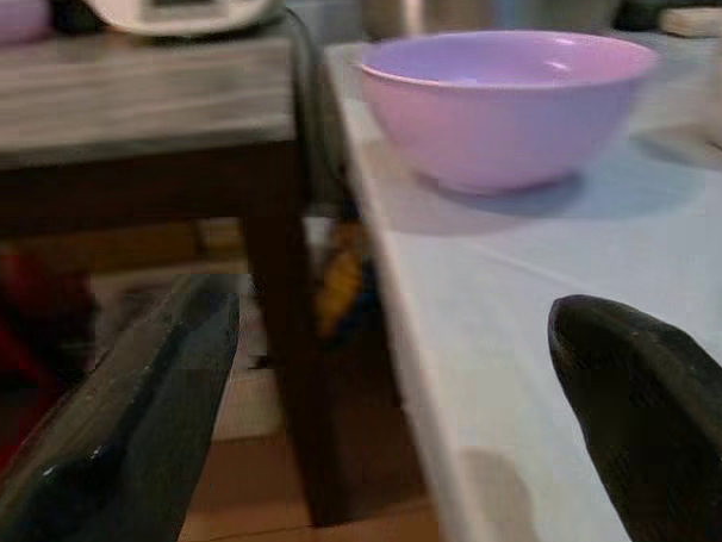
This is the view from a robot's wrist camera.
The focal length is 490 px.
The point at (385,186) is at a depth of 27 centimetres.
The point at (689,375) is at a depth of 6 centimetres.
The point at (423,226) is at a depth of 23 centimetres.
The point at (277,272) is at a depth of 49 centimetres.
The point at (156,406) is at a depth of 6 centimetres.
